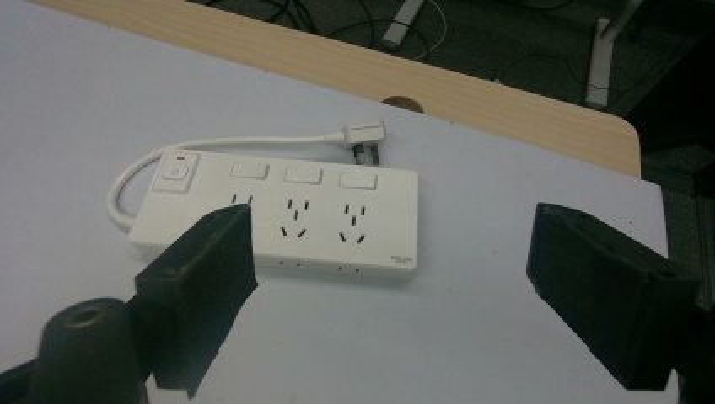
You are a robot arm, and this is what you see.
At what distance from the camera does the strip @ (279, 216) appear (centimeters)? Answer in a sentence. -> Along the camera's viewing axis, the strip @ (279, 216) is 27.9 cm out.
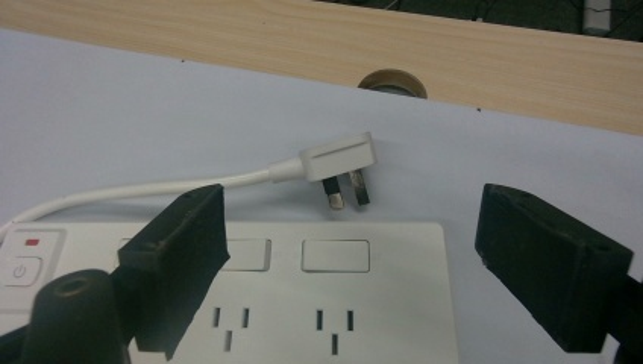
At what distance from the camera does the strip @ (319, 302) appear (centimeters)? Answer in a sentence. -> Along the camera's viewing axis, the strip @ (319, 302) is 13.8 cm out.
